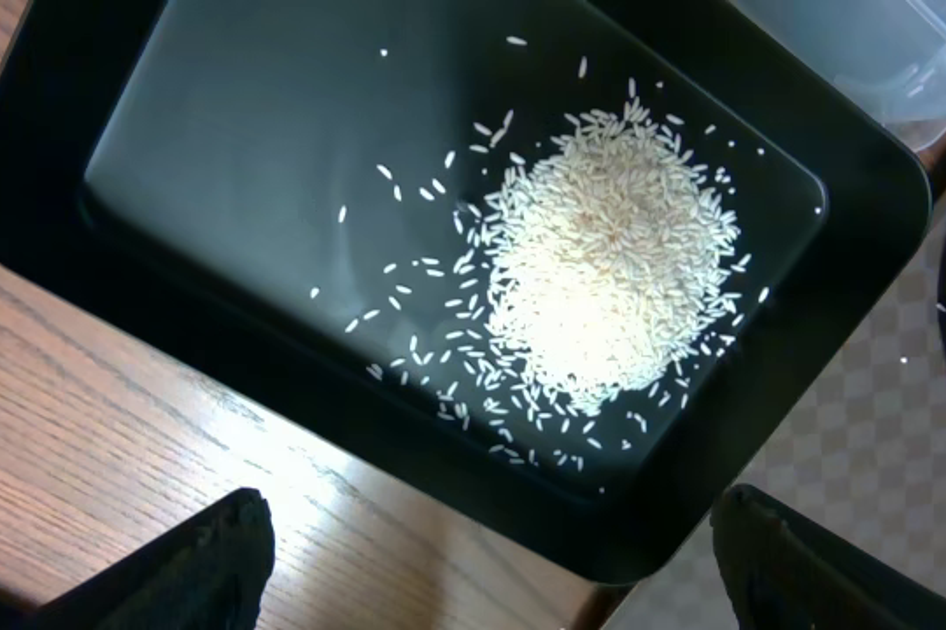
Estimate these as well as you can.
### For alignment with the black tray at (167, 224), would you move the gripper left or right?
Left.

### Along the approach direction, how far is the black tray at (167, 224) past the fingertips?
About 0.133 metres.

